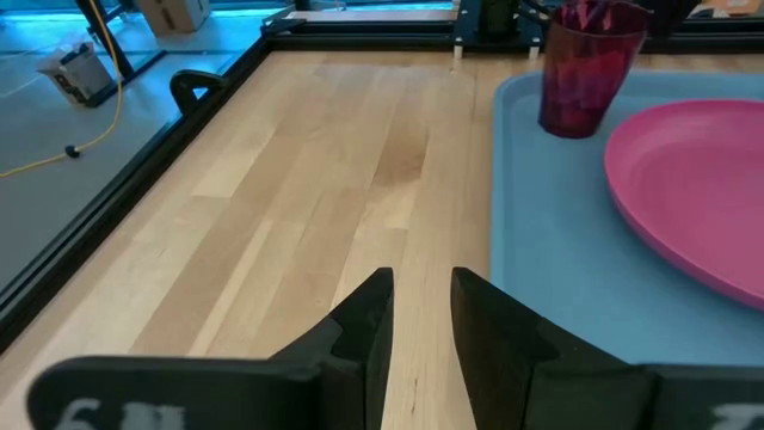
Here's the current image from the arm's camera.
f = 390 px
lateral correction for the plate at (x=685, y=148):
Right.
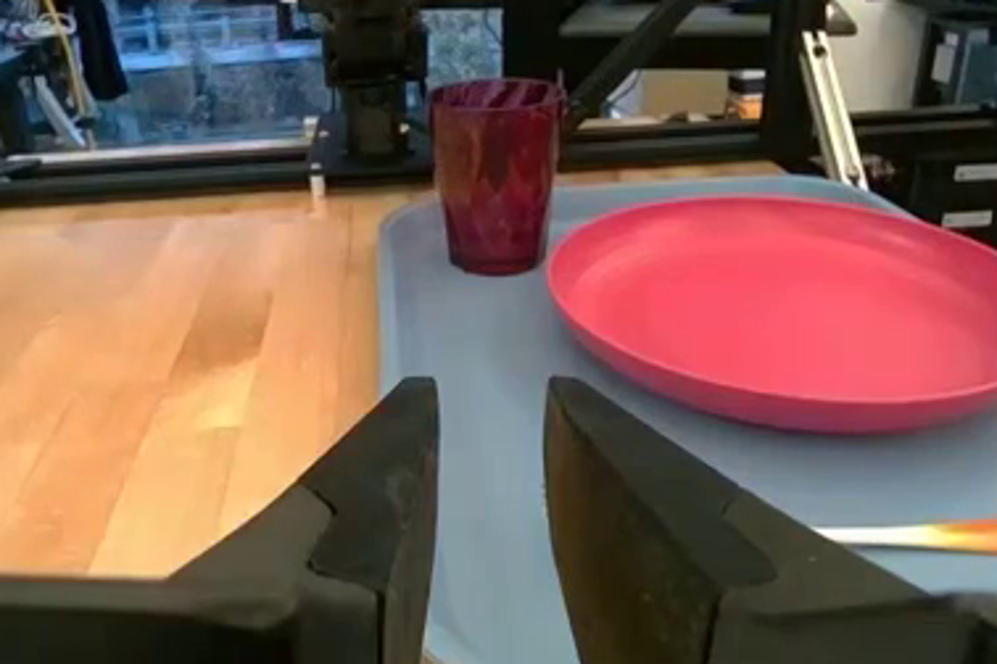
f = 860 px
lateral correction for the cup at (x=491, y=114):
Right.
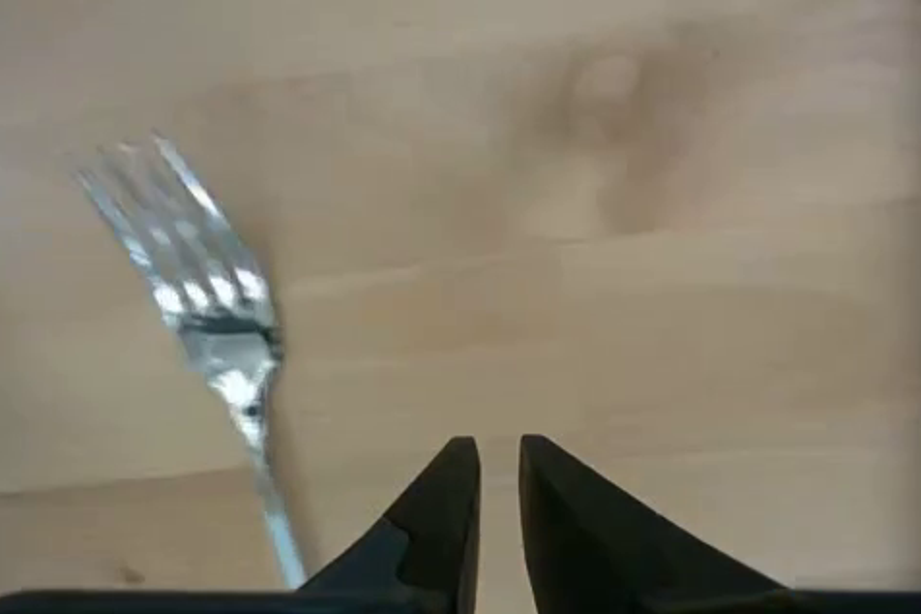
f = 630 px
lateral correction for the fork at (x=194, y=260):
Left.
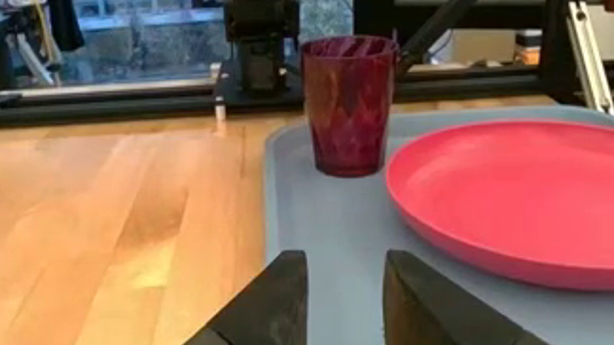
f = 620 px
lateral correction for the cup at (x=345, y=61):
Right.
